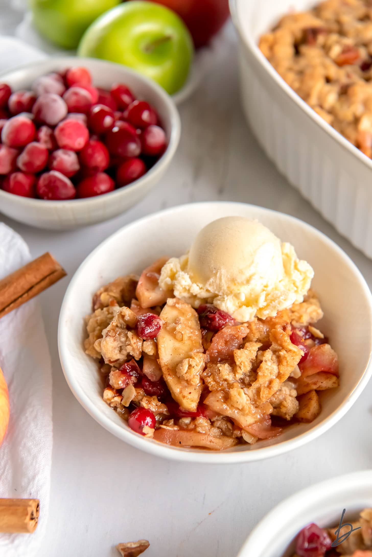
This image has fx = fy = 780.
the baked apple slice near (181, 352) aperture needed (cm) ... 1.9
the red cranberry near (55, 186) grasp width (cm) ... 1.4
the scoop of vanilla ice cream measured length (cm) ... 6.6
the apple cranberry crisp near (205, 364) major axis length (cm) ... 11.0
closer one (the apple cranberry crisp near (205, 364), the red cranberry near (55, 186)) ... apple cranberry crisp
